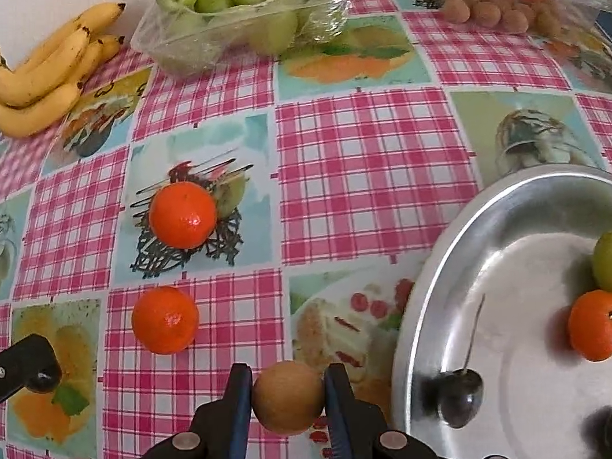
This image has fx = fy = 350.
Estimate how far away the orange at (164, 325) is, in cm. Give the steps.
Physical size ≈ 3.5 cm
Edge pixels: (164, 286), (164, 354)
Size in pixels = 354 − 286 = 68 px
Depth = focal length × physical size ÷ size in pixels = 350 × 3.5 ÷ 68 = 18.0 cm
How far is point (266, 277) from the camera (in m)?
0.197
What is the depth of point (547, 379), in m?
0.144
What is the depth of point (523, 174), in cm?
14.5
